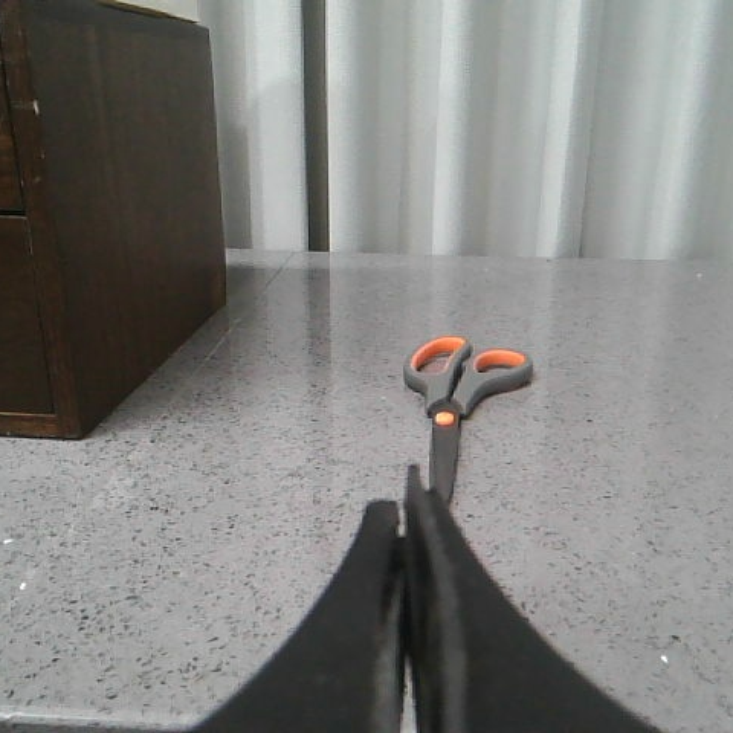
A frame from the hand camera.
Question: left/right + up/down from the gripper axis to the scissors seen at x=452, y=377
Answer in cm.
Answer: 2.9 cm right, 10.4 cm down

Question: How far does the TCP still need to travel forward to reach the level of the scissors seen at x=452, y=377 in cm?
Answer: 31.9 cm

